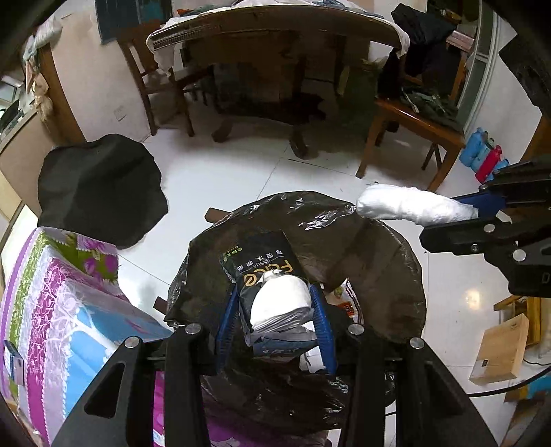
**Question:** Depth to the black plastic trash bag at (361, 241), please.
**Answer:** The depth is 241 millimetres.

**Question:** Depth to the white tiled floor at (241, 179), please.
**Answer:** The depth is 945 millimetres.

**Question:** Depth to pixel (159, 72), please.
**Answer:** The depth is 1043 millimetres.

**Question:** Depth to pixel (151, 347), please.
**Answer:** The depth is 65 millimetres.

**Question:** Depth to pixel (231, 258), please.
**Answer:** The depth is 117 millimetres.

